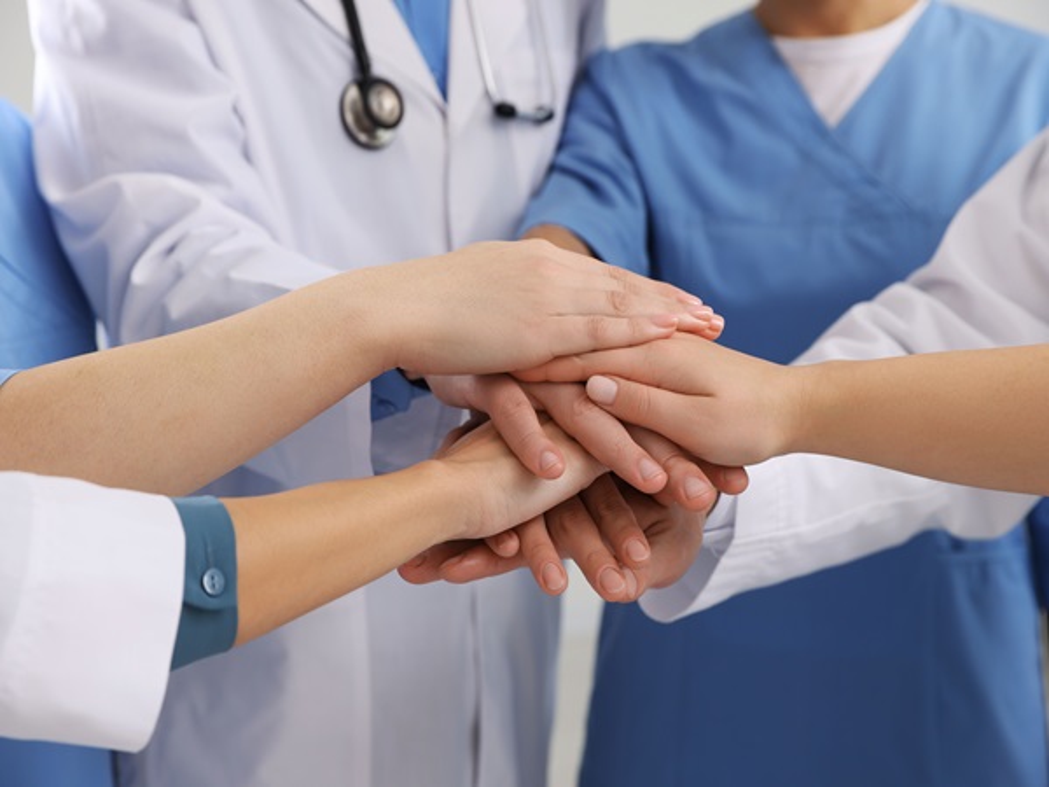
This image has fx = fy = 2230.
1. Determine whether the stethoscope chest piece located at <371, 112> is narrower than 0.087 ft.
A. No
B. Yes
A.
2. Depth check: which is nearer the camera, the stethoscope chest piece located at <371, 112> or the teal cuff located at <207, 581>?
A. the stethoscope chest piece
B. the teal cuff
B.
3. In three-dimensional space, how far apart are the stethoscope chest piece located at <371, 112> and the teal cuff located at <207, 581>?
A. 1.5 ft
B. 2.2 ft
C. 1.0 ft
A.
